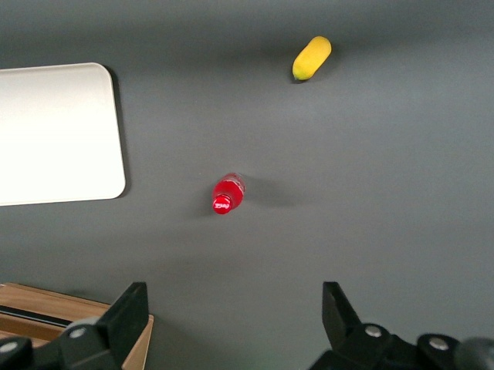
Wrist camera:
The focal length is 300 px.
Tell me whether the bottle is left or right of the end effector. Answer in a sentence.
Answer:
That's left.
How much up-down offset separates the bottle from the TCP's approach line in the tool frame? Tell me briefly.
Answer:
Estimate: 6 millimetres up.
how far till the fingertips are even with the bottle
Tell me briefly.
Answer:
308 millimetres forward.
